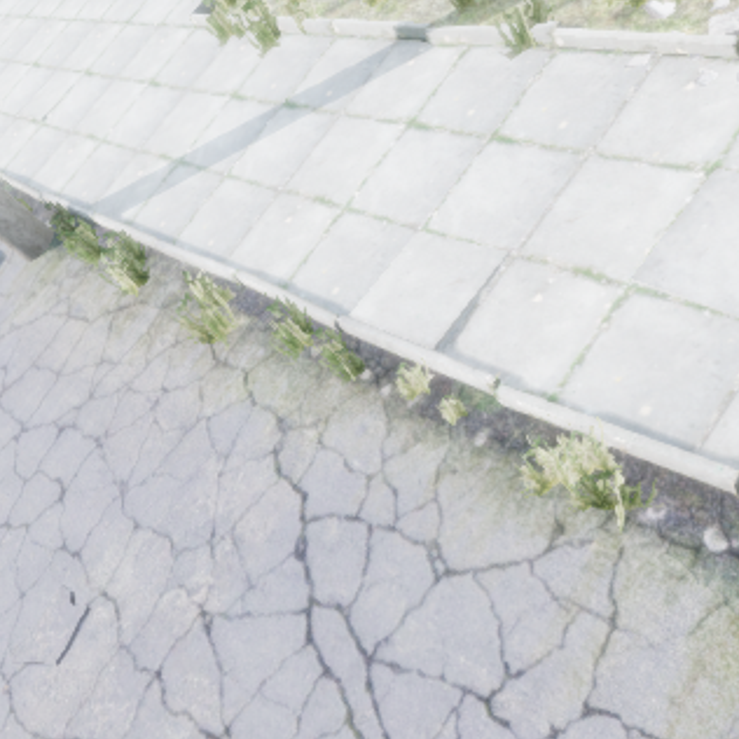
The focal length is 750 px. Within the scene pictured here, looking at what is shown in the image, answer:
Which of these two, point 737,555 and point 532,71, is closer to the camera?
point 737,555

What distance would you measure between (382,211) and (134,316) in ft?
9.30

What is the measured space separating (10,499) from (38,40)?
987 centimetres

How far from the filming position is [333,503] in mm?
5242

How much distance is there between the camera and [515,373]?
5100 mm

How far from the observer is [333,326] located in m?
6.19

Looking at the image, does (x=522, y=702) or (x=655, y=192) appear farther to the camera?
(x=655, y=192)

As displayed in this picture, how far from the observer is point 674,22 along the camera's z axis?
248 inches

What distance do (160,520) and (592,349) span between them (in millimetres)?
3614

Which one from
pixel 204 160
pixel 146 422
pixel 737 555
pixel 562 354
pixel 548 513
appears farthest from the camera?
pixel 204 160

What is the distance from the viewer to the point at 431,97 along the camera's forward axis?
7437mm

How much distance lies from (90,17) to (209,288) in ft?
28.3

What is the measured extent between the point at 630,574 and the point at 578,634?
44 cm

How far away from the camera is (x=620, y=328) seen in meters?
4.88

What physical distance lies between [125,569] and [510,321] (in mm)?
3572

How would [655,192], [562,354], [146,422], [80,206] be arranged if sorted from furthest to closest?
1. [80,206]
2. [146,422]
3. [655,192]
4. [562,354]

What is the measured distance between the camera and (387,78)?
8.00 metres

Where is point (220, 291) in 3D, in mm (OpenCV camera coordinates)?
(-1330, -652, 7175)

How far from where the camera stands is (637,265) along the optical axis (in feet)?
16.8

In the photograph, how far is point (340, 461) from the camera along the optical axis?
5.44 m

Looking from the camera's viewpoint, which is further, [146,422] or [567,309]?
[146,422]

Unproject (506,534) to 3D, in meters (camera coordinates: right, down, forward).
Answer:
(0.84, 1.02, 4.42)

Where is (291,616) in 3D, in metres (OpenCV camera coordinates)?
(-0.52, 1.67, 4.87)
